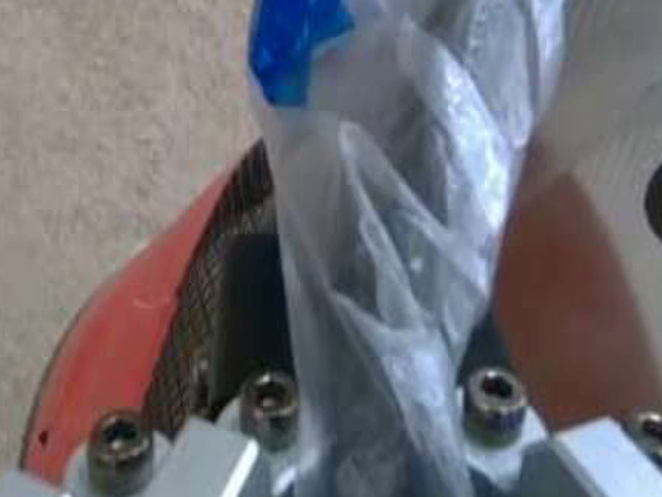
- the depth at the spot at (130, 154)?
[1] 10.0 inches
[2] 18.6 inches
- 2
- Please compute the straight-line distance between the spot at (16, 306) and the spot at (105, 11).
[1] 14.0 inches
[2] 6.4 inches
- 2
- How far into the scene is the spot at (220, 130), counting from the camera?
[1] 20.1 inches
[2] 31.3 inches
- 1
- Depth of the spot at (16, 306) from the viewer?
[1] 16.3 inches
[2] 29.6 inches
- 1
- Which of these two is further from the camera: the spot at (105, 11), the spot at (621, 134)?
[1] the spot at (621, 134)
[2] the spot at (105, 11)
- 2
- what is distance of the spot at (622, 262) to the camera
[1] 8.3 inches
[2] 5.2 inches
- 1
